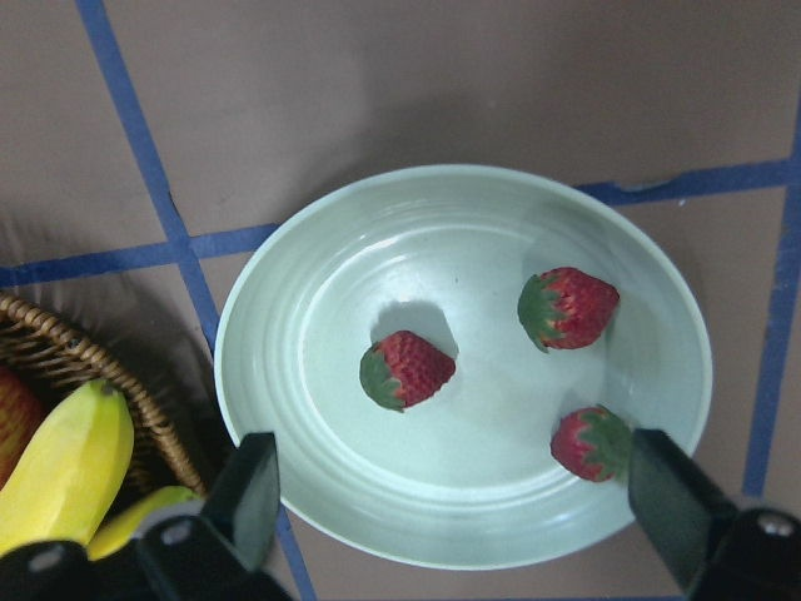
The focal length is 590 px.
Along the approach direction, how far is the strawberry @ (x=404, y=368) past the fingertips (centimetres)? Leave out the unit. 6.5
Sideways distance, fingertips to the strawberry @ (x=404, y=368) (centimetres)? 1.5 to the left
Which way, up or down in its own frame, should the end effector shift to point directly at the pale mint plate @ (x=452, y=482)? down
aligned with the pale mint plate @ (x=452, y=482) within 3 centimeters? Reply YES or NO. NO.
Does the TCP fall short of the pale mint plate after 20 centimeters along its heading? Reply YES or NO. NO.
